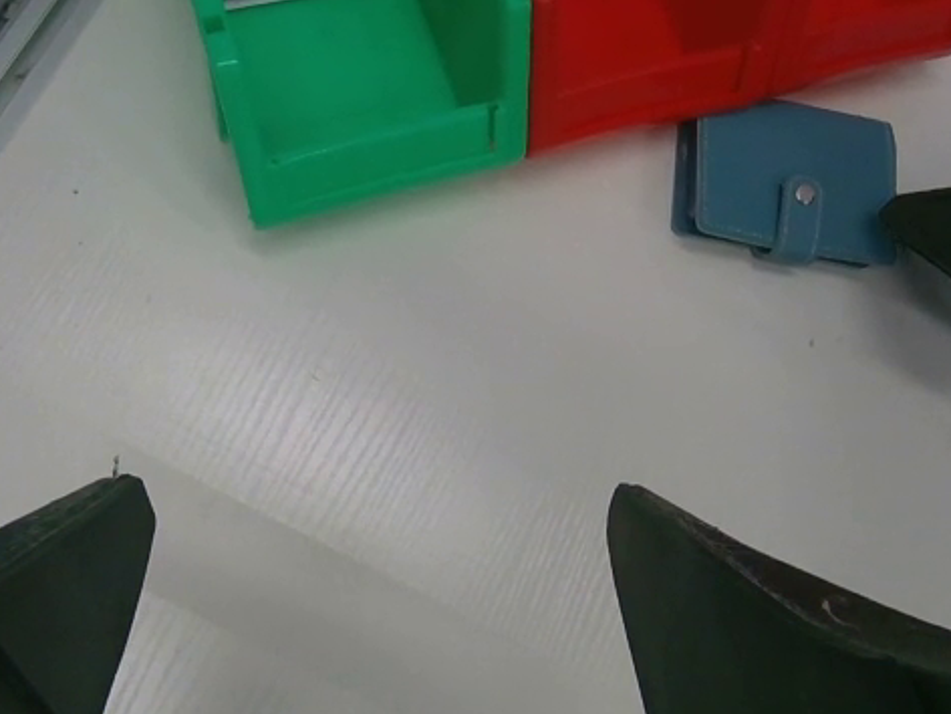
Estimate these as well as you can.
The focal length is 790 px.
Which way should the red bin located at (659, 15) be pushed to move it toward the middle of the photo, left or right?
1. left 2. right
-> 1. left
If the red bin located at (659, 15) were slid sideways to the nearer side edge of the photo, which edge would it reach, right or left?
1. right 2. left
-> 1. right
